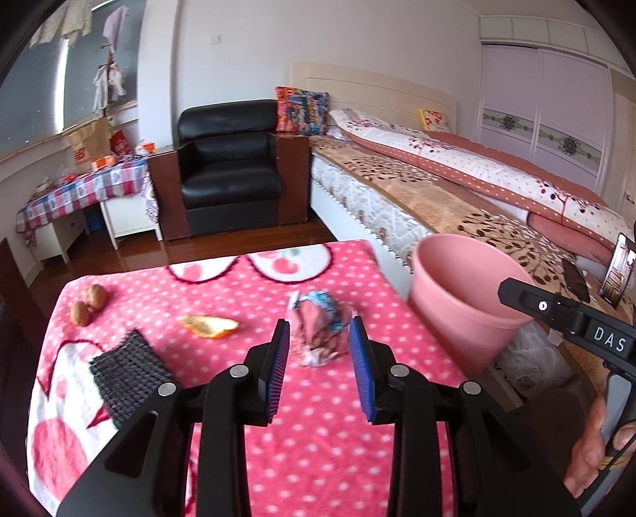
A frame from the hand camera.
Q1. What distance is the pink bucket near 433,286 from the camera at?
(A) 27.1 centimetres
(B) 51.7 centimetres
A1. (A) 27.1 centimetres

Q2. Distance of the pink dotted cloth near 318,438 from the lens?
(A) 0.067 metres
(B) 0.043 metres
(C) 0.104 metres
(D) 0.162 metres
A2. (D) 0.162 metres

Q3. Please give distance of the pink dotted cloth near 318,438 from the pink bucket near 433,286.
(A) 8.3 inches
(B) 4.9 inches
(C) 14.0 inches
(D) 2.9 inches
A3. (A) 8.3 inches

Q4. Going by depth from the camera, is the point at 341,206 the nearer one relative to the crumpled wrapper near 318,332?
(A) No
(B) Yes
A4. (A) No

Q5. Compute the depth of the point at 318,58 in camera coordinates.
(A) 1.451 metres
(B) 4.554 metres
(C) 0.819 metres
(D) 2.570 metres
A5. (A) 1.451 metres

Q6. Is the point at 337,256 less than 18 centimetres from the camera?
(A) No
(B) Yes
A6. (A) No

